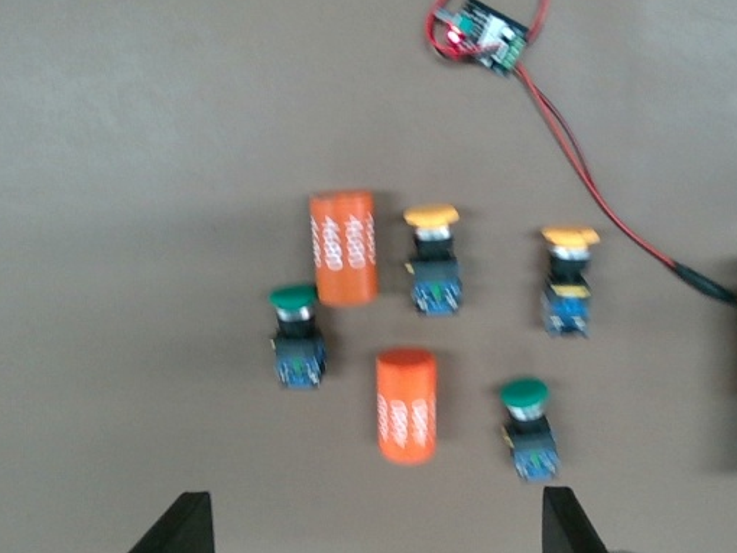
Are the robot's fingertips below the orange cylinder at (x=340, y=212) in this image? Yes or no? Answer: Yes
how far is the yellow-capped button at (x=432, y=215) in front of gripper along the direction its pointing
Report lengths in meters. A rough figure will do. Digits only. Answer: 0.25
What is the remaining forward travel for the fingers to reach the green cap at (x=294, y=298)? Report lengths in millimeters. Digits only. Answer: 269
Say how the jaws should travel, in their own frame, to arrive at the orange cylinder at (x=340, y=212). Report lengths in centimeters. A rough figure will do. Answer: left by 4, up by 10, forward by 24
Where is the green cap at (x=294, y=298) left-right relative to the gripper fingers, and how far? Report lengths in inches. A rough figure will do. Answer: left by 3
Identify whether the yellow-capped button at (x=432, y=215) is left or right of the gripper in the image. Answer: right
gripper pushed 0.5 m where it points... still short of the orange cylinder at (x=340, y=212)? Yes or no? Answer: No
